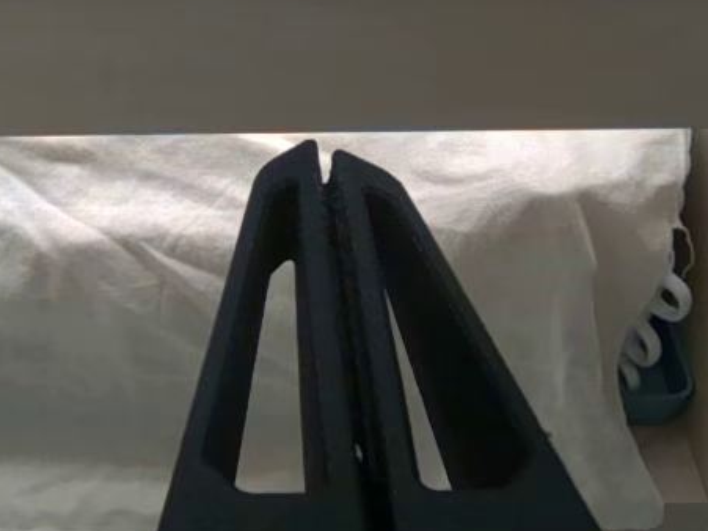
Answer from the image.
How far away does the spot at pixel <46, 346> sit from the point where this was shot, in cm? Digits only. 78.5
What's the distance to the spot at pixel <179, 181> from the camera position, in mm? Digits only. 783
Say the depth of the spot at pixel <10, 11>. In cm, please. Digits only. 43.9
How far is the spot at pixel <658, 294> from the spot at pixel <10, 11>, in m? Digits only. 0.569
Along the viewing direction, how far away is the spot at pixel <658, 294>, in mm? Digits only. 832
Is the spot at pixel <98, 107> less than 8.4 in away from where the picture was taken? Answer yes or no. No
